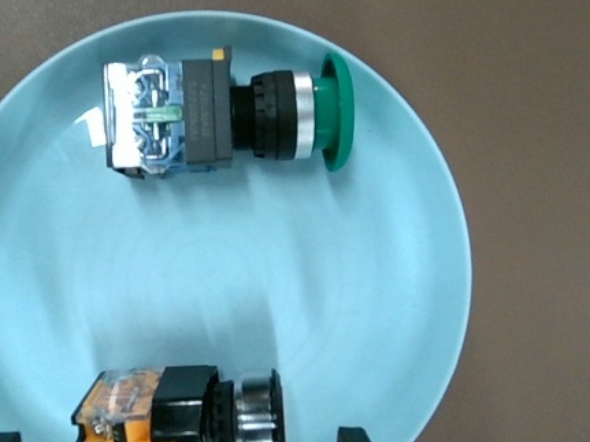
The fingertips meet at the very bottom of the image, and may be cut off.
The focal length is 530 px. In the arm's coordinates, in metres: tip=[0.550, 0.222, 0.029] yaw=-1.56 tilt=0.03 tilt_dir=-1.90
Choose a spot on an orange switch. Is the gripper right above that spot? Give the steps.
Orange switch: at (178, 431)
Where the gripper would land: (183, 438)
Offset right in the picture ~ -0.001 m
Offset up in the picture ~ 0.002 m
Picture right, in the arm's axes = (cos(yaw), sin(yaw)) = (cos(-1.56), sin(-1.56)) = (0.011, -1.000)
Picture up, in the arm's axes = (-sin(yaw), cos(yaw)) = (1.000, 0.011)
Move = offset right * picture right + offset up * picture up = -0.001 * (0.011, -1.000) + 0.002 * (1.000, 0.011) = (0.002, 0.001) m
Goal = tip + move = (0.550, 0.222) + (0.002, 0.001) = (0.552, 0.223) m
Length of the move = sqrt(0.002**2 + 0.001**2) = 0.002 m
Lined up (within 0.02 m)? 0.002 < 0.02, so yes
